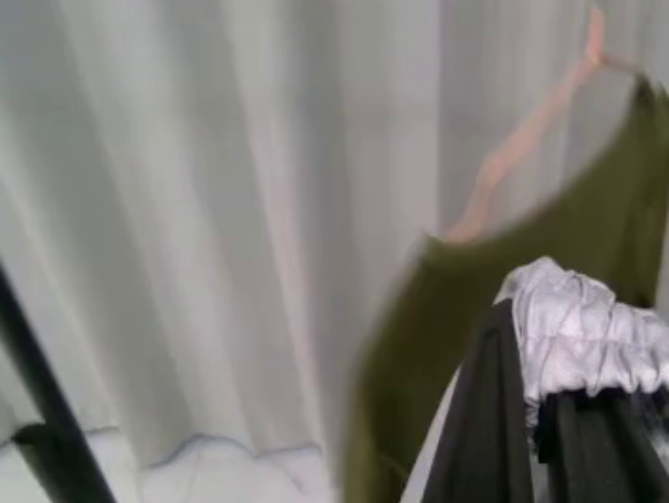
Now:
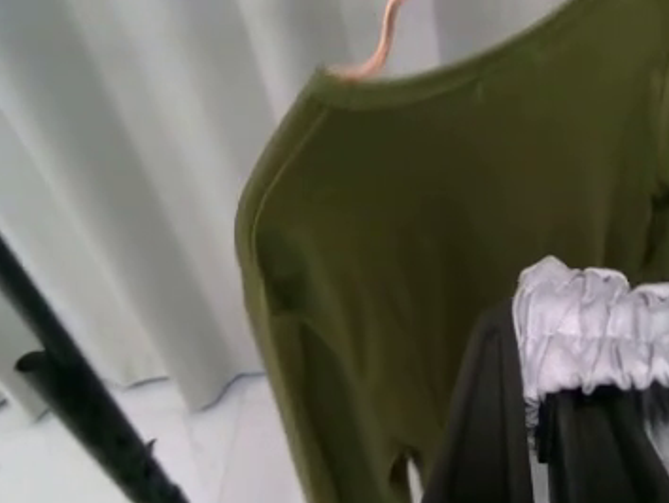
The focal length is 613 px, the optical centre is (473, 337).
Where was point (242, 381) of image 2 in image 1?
[200, 441]
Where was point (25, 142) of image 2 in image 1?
[12, 193]
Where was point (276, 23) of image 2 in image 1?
[281, 105]
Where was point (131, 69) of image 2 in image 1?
[131, 132]
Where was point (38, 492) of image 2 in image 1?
out of view
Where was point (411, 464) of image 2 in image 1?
out of view
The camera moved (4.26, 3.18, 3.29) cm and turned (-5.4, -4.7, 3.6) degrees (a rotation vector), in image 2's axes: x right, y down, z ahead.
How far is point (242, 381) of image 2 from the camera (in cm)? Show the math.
Same point in image 1: (200, 441)
Lens distortion: small
Corrected for the turn = (200, 441) rotated by (5.4, 4.7, -3.6) degrees = (266, 395)
Parallax in x = 266 - 242 = 24 px
Pixels from centre = 266 - 473 = -207 px
Depth = (focal length * move right - pixels from centre * move ahead) / parallax = (613 * 4.26 - (-207) * 3.29) / 24 = (2611.38 - (-681.03)) / 24 = 3292.41 / 24 = 137.2 cm
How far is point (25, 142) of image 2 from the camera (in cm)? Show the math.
Same point in image 1: (12, 193)
Lens distortion: too large to triangulate
Depth by eye: about 92.3 cm
